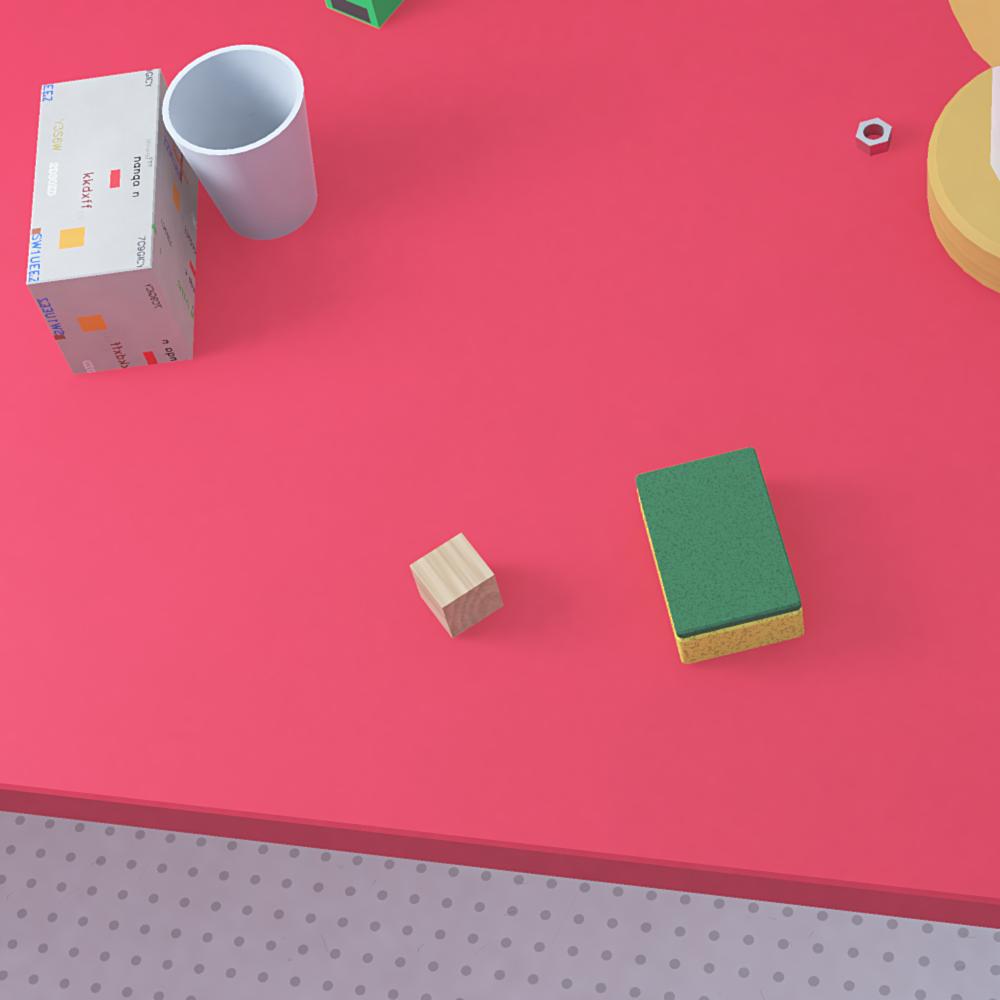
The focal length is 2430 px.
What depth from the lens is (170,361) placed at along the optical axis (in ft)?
4.006

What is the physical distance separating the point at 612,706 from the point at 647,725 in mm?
19

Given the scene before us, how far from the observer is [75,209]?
1.184 meters

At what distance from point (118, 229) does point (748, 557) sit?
1.139 feet

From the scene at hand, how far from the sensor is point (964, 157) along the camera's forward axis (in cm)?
116.9

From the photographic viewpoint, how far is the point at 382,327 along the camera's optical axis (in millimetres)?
1213

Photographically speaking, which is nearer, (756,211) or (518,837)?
(518,837)

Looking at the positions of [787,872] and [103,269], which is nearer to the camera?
[787,872]

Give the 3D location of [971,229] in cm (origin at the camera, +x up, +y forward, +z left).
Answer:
(12.8, 114.7, -22.2)

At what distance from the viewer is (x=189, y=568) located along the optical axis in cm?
115.4

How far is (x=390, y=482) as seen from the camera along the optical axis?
1.162 meters

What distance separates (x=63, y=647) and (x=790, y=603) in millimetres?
342

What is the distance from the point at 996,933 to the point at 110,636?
843 millimetres

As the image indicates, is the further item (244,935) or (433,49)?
(244,935)

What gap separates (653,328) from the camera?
1187mm

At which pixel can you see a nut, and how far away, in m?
(873,129), 1.227 m

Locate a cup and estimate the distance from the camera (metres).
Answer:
[242,115], 1.251 metres

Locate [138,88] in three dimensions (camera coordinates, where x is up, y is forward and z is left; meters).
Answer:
(0.207, 1.221, 0.182)

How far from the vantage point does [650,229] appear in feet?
4.003
